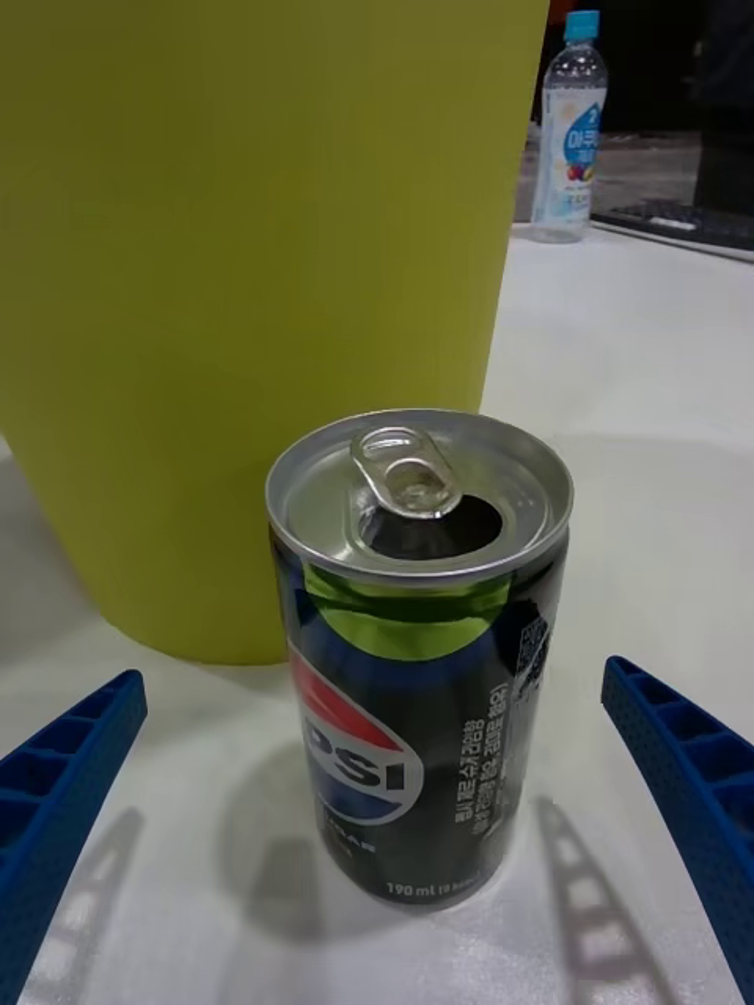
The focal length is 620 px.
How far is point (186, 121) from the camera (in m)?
0.107
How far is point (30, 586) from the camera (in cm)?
24.4
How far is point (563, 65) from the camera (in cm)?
58.4
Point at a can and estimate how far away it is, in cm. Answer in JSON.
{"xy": [420, 594], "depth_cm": 8.8}
